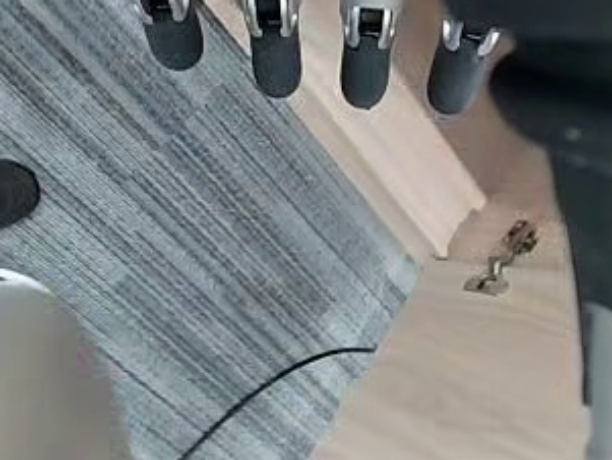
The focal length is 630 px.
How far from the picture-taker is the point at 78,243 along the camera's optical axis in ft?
2.079

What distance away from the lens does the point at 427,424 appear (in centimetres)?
64.5

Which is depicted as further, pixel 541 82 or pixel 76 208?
pixel 76 208

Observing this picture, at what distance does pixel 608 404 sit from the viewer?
73 millimetres

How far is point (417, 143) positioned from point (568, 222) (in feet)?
2.373

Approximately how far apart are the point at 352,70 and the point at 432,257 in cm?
61.4

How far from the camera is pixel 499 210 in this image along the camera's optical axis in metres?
0.737

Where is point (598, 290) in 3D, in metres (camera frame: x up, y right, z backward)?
(-0.006, 0.031, -0.066)

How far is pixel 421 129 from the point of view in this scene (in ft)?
2.541

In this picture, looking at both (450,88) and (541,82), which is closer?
(541,82)

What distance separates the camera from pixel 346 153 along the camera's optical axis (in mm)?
735

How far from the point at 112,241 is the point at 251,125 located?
20.2 cm

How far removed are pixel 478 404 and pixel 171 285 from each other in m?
0.339

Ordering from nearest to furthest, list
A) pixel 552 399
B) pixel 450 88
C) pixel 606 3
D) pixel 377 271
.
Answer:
pixel 606 3 → pixel 450 88 → pixel 552 399 → pixel 377 271

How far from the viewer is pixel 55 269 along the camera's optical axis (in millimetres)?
624

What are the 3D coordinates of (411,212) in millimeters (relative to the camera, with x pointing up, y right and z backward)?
(21, 129, -775)

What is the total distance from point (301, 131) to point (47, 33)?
28.7cm

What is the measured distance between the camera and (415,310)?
74.7 cm

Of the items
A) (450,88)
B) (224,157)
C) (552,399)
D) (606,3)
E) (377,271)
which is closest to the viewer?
(606,3)

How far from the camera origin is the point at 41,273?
61.8 centimetres

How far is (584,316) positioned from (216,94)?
663 mm

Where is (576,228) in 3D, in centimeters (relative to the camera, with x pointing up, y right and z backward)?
(0.0, 2.8, -6.5)

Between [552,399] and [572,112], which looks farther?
[552,399]
